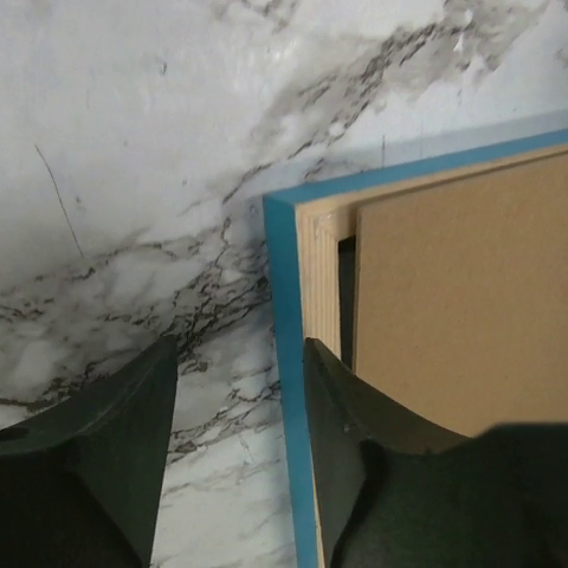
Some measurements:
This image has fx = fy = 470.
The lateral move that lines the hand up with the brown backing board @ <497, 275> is 10.4 centimeters right.
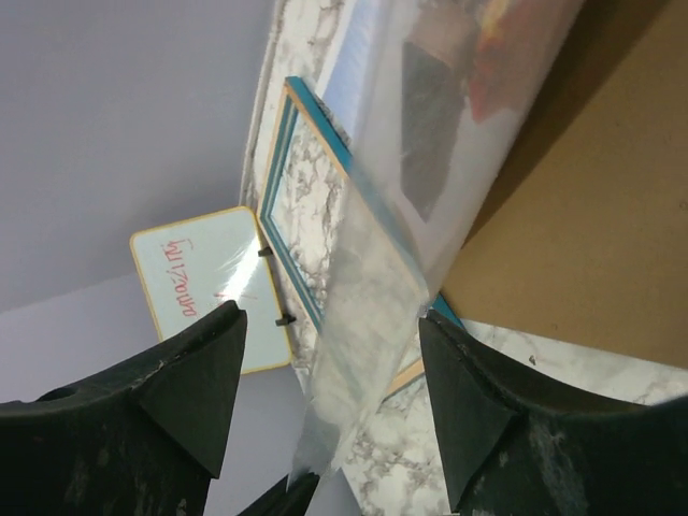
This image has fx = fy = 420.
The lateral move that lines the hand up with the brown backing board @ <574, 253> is 18.7 centimeters right.
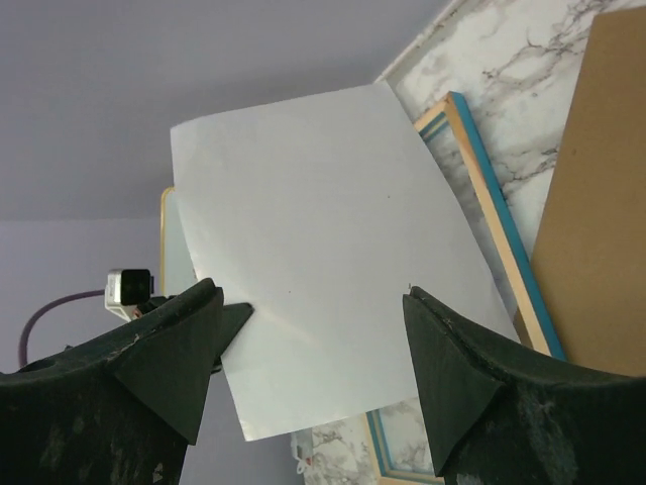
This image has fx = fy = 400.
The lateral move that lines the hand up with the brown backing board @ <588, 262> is 23.8 centimeters right.
